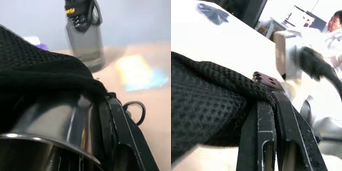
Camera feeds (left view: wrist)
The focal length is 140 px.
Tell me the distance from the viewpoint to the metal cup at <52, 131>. around 5.3 cm
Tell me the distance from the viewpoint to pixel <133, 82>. around 27.8 cm
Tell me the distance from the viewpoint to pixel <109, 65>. around 39.3 cm
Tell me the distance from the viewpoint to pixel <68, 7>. around 31.4 cm
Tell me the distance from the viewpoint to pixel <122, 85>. around 29.2 cm
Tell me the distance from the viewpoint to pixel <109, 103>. around 7.6 cm
